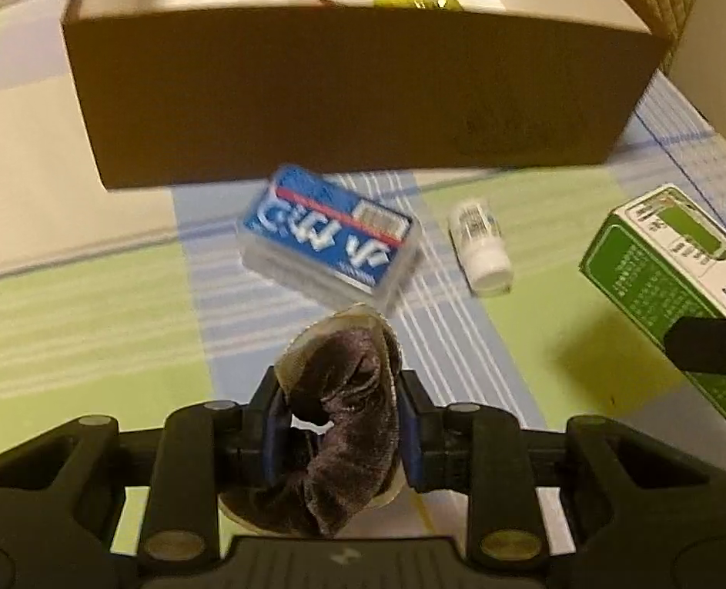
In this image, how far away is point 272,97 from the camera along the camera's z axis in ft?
0.914

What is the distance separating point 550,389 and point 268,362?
144mm

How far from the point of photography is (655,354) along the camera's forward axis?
0.302 m

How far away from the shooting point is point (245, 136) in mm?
299

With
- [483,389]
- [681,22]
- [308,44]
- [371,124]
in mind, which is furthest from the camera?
[681,22]

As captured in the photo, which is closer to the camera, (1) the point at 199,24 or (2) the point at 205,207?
(1) the point at 199,24

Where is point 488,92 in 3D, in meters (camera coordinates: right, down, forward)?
(0.071, -0.112, 0.303)

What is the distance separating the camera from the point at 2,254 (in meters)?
0.281

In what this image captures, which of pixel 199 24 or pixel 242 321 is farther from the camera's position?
pixel 242 321

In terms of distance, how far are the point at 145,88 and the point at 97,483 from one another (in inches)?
9.09

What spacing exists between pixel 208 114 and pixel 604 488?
0.266 metres

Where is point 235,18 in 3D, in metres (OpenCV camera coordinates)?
(-0.057, -0.125, 0.234)

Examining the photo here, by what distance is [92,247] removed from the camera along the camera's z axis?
29.3 centimetres

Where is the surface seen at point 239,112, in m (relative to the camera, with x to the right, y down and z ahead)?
(-0.065, -0.095, 0.284)

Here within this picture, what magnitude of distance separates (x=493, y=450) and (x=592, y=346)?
9.36 inches

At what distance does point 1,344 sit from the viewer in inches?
10.00

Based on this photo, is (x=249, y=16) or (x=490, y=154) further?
(x=490, y=154)

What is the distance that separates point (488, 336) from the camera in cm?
29.7

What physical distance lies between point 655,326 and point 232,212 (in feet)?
0.755

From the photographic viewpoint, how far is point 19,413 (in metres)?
0.237

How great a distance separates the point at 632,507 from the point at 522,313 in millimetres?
246

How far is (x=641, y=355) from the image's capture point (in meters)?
0.301

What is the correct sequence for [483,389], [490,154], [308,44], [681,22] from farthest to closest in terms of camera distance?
1. [681,22]
2. [490,154]
3. [483,389]
4. [308,44]
